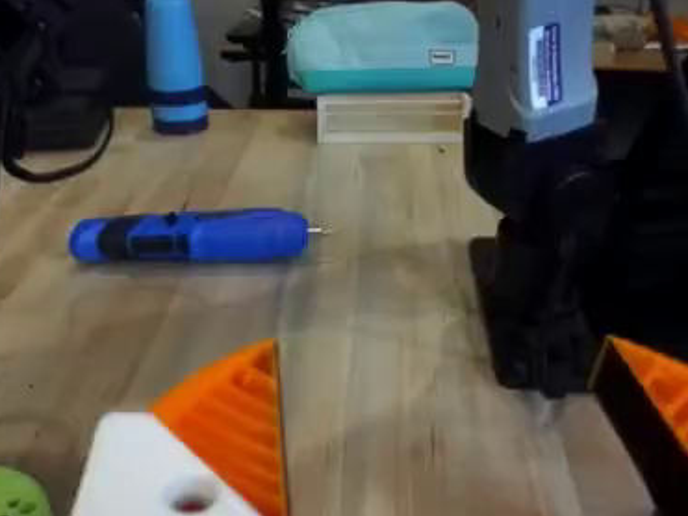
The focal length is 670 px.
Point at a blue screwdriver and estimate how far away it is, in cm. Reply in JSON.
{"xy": [240, 234], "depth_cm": 56.4}
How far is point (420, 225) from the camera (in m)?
0.644
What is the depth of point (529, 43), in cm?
36.0
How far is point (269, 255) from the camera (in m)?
0.573
